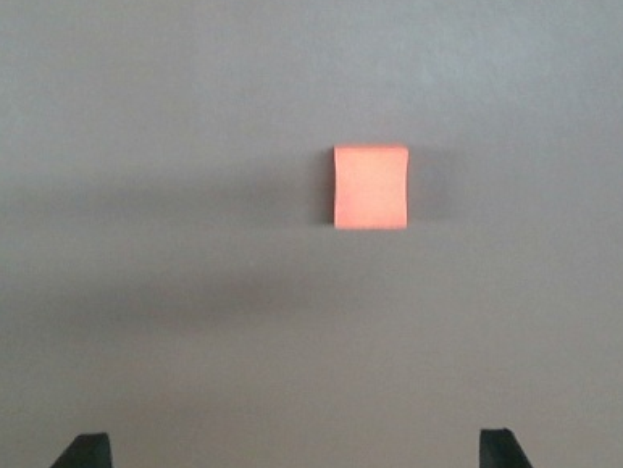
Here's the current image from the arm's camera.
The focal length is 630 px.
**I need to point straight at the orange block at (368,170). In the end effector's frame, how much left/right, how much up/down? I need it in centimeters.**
Right 4.0 cm, then up 5.4 cm.

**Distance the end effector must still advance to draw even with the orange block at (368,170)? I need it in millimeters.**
372 mm.

